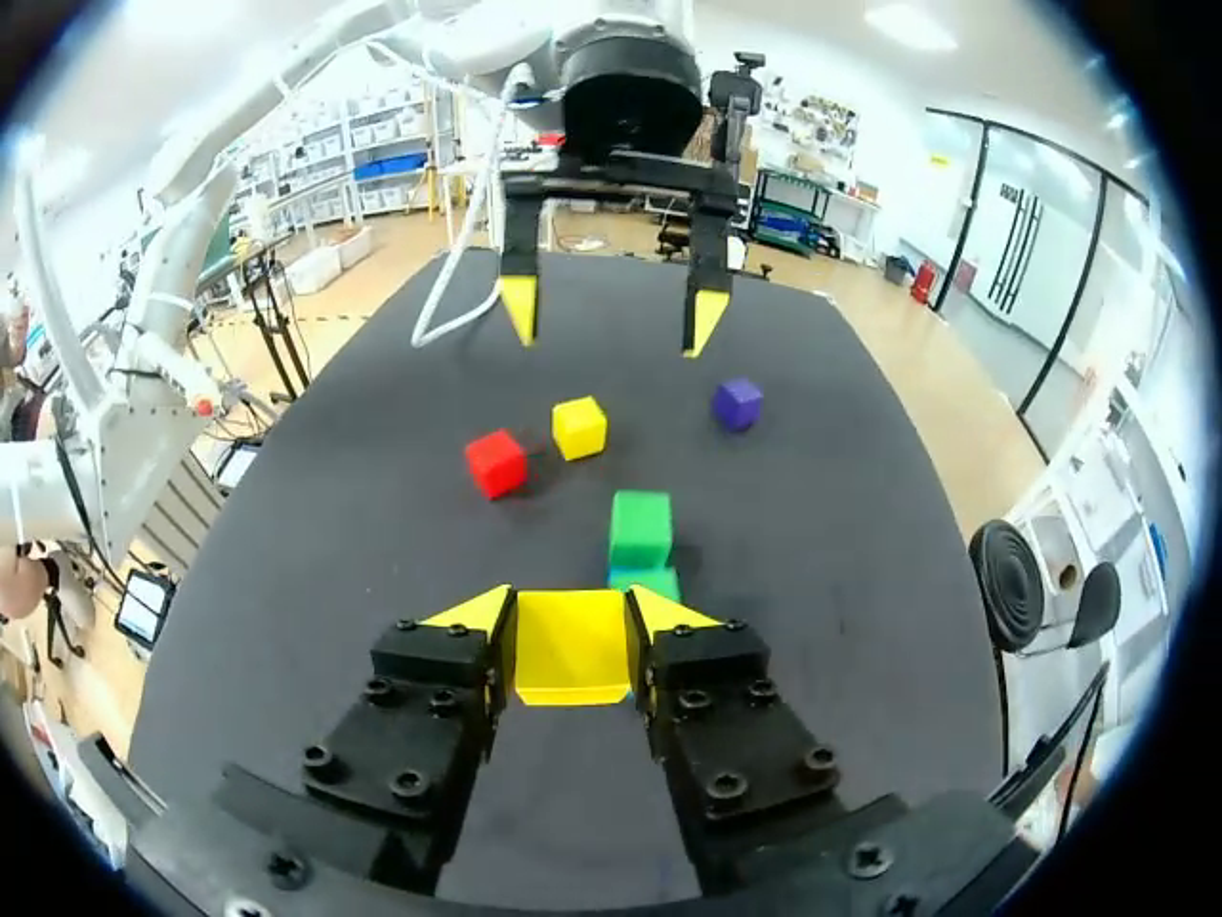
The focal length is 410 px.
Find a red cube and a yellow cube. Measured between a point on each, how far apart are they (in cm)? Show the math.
Red cube: pixel (493, 457), depth ≈ 26.5 cm
Yellow cube: pixel (579, 421), depth ≈ 29.3 cm
Offset in the image plane ≈ 6.2 cm
Depth offset = 29.3 − 26.5 = 2.8 cm
Total distance = √(offset in the image plane² + depth offset²) = √(6.2² + 2.8²) = 6.8 cm
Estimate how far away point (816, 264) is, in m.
3.042
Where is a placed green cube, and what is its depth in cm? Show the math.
Pixel: (642, 535)
Opposite edges: (611, 530), (671, 530)
Size in pixels = 671 − 611 = 60 px
Real size ≈ 3.0 cm
Depth = focal length × real size ÷ size in pixels = 410 × 3.0 ÷ 60 = 20.5 cm
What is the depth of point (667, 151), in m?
0.177
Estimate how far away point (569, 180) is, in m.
0.190
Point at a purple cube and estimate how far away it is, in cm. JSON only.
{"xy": [736, 402], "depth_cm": 32.1}
